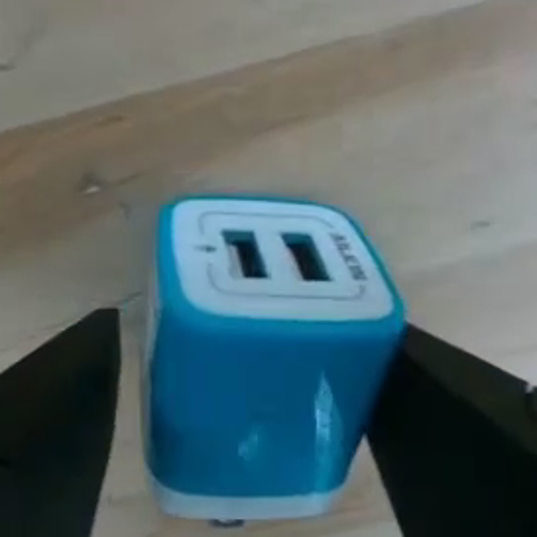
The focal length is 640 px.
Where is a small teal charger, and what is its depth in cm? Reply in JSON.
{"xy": [278, 323], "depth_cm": 7.7}
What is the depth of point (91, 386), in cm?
8.2
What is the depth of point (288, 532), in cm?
15.3
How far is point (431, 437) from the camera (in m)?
0.078
